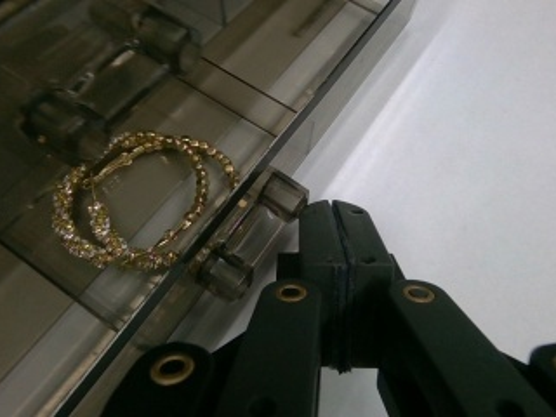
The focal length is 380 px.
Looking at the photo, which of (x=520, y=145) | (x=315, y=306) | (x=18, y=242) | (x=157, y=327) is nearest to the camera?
(x=315, y=306)

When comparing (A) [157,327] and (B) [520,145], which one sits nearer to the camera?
(A) [157,327]

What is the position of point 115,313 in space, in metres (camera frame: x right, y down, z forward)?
(-0.039, 0.026, 0.094)

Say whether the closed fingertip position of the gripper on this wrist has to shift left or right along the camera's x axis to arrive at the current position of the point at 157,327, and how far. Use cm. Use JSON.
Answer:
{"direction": "left", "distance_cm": 4.4}

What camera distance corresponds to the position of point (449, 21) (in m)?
0.157

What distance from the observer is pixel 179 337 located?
9.1 centimetres

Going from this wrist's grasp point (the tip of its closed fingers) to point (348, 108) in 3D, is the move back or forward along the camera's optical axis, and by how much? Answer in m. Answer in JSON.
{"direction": "forward", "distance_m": 0.025}

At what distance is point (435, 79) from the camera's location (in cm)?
14.5

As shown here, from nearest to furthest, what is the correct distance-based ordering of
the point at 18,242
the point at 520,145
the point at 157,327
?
the point at 157,327 → the point at 18,242 → the point at 520,145

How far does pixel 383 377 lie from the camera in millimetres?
72

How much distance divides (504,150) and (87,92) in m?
0.134

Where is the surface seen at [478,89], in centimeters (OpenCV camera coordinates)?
(7.9, -4.7, 14.4)

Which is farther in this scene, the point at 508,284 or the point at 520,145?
the point at 520,145

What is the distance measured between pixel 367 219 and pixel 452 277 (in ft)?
0.149

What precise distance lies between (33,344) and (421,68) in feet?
0.521

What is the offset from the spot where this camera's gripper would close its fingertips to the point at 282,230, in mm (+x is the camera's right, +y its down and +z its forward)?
(-14, -2, -12)

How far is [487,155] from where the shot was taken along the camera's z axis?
0.132 metres

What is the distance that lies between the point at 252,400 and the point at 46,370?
81mm

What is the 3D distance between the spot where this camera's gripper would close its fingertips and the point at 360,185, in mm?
24

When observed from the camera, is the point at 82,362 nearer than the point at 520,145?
Yes

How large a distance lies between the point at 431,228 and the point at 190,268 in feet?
0.253

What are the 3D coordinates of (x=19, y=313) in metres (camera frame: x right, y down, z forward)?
(-0.070, 0.029, 0.106)

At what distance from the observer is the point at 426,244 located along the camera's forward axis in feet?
0.389

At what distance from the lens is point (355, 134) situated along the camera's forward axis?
133 millimetres

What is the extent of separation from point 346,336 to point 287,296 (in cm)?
1.7

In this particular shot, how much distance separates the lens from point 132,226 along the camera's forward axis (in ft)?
0.377

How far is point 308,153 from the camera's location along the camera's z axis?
130 mm
